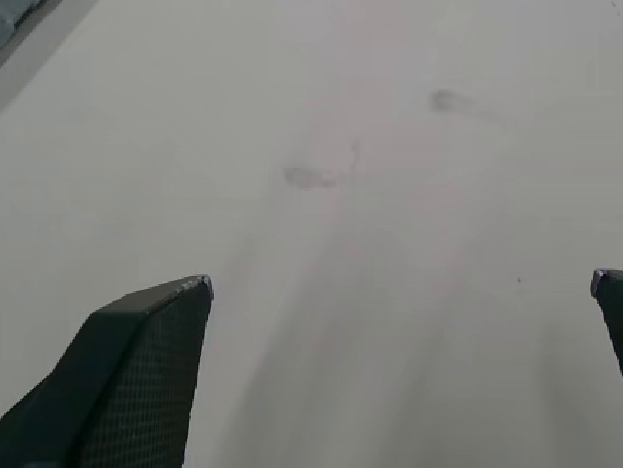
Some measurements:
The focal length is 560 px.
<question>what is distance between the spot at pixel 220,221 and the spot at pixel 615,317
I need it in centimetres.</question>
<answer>11.3 centimetres</answer>
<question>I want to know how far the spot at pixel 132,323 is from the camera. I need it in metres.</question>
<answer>0.073 metres</answer>
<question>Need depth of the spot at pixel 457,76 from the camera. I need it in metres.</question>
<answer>0.177 metres</answer>
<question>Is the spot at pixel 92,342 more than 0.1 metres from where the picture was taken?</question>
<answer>no</answer>
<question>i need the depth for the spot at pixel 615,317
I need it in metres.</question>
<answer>0.091 metres</answer>
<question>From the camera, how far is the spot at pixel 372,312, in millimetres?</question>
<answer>147 millimetres</answer>
